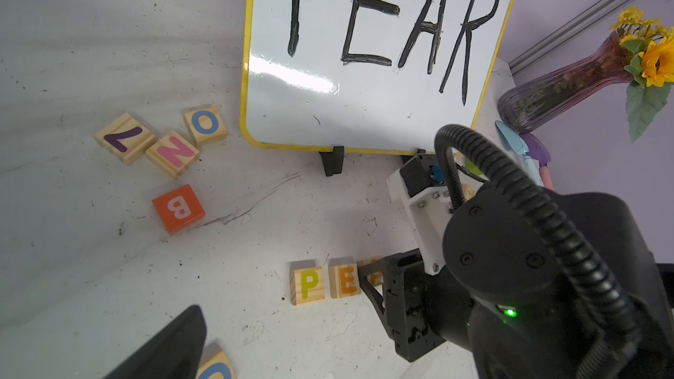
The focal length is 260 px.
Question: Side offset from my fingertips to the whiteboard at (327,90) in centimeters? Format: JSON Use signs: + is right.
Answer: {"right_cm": -1.4}

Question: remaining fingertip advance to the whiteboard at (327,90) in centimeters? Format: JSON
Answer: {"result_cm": 22.9}

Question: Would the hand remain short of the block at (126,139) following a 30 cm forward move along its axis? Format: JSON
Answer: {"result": false}

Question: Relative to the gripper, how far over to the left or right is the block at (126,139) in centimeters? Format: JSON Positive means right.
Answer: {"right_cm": -17.8}

